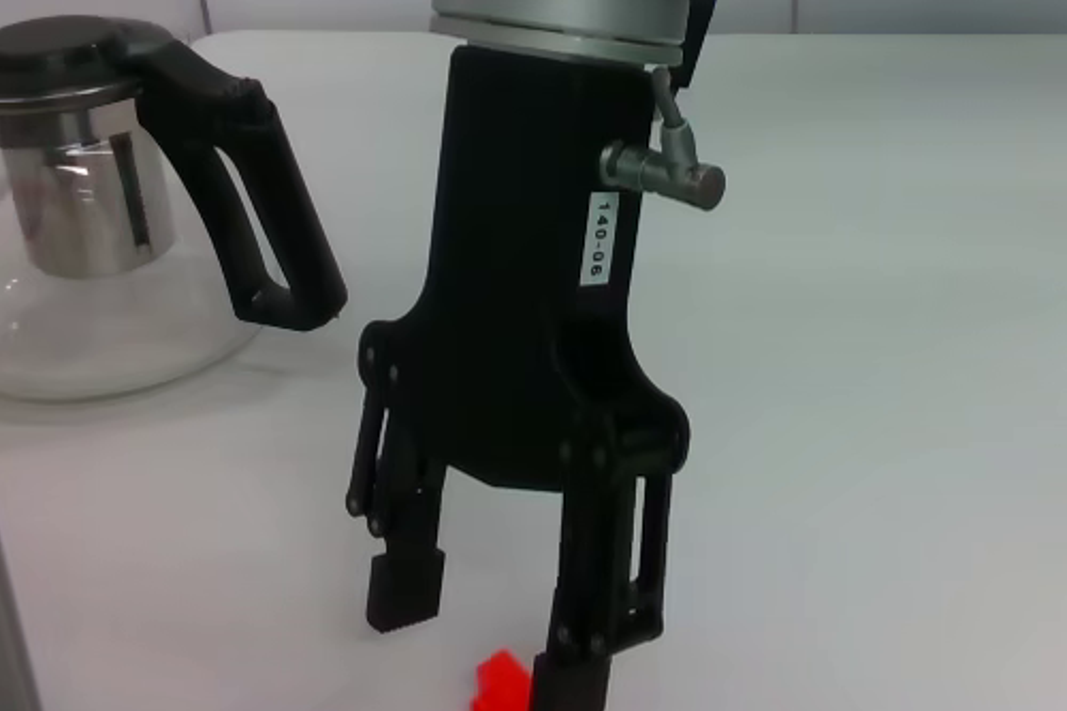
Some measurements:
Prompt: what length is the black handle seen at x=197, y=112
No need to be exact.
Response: 0.11 metres

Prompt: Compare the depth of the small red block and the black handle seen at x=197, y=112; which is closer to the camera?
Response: the small red block

